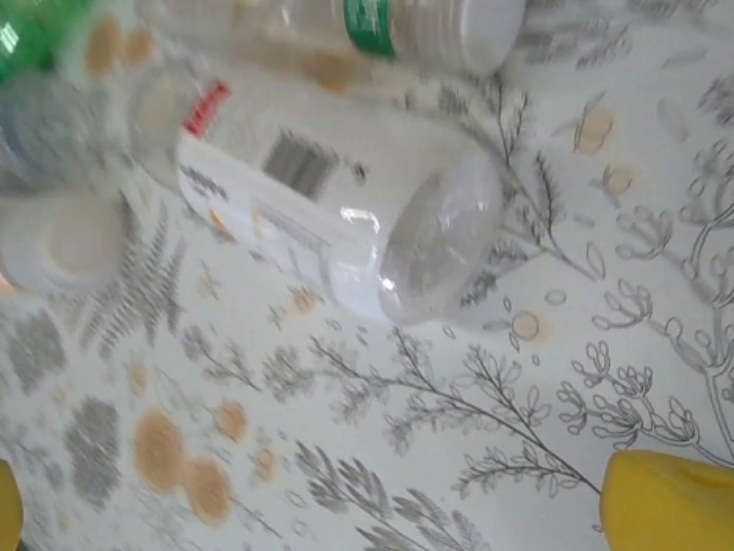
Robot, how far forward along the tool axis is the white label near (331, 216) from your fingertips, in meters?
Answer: Approx. 0.10 m.
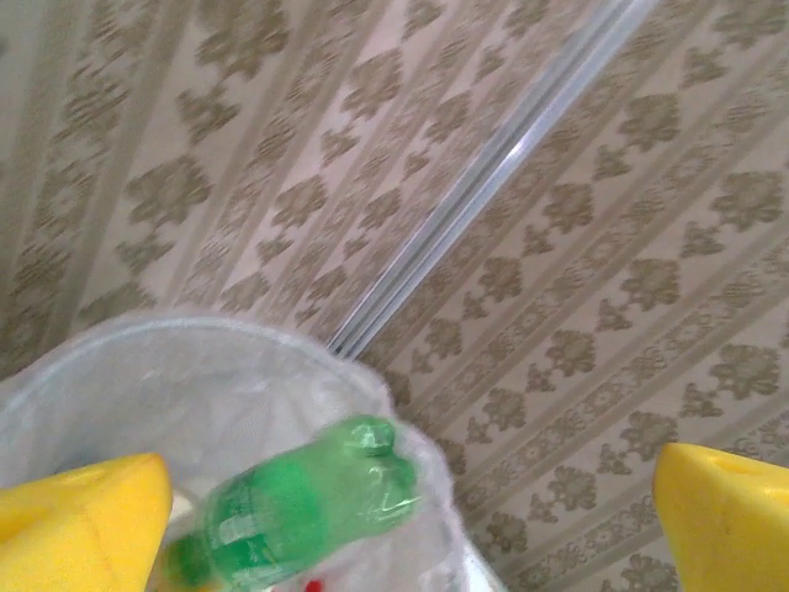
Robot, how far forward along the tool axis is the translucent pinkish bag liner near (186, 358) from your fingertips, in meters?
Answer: Approx. 0.20 m.
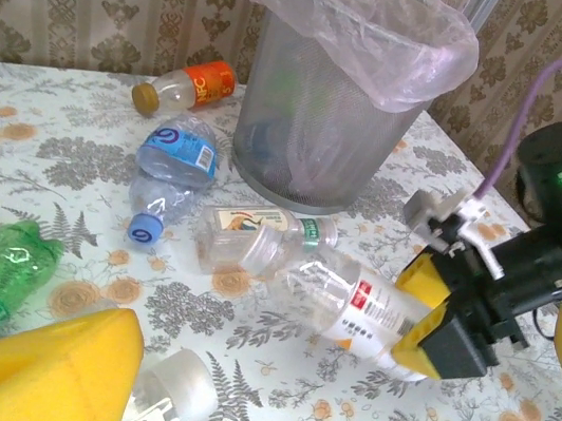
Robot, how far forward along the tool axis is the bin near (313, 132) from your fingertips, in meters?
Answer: Approx. 0.39 m.
